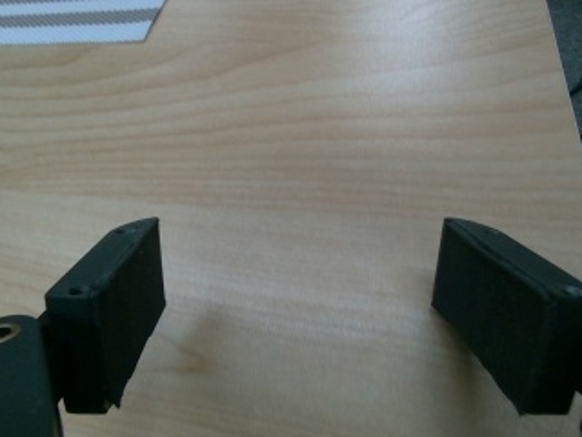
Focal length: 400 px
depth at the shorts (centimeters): shorts not visible
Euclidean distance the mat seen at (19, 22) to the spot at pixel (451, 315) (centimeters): 25.6
